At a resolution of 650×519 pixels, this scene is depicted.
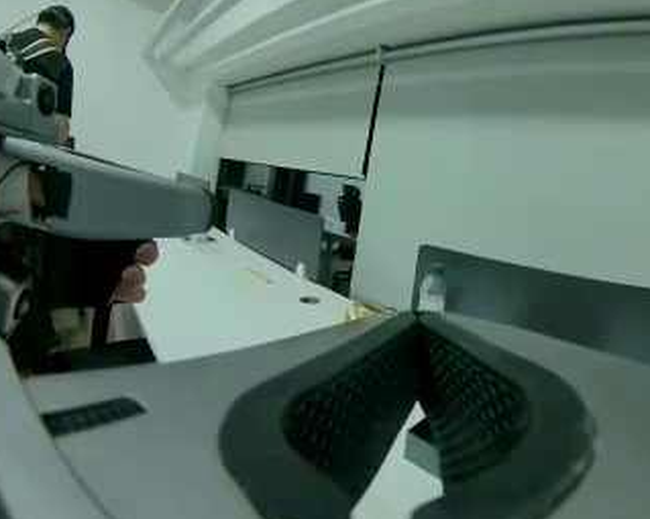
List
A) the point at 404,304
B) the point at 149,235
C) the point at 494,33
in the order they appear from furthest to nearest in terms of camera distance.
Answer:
the point at 404,304
the point at 494,33
the point at 149,235

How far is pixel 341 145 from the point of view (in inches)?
57.94

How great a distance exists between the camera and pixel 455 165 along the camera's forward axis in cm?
99.9

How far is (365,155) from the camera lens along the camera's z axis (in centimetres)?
135.1

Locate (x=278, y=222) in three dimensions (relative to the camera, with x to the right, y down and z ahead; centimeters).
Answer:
(-20.2, -15.1, 136.3)

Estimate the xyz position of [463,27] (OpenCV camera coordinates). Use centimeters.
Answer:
(47.6, -85.8, 83.9)

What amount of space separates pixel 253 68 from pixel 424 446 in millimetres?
2269

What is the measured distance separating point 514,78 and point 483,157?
1.025 ft

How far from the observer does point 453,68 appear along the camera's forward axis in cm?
95.4

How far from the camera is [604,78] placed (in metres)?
0.55

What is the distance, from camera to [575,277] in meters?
0.53

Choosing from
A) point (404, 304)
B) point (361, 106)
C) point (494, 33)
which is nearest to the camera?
point (494, 33)

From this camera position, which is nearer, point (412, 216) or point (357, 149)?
point (412, 216)

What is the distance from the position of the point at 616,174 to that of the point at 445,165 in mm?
599

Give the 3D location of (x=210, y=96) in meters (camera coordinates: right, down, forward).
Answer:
(-1.079, -1.342, 2.518)

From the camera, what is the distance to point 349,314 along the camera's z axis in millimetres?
827

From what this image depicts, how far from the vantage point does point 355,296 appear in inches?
57.08

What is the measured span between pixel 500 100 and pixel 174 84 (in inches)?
131.05

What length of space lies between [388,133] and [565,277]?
3.138 feet

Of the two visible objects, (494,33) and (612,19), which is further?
(494,33)

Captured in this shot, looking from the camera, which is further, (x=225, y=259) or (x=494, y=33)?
(x=225, y=259)

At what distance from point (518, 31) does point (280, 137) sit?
153.4 cm

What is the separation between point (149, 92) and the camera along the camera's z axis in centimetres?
285.8
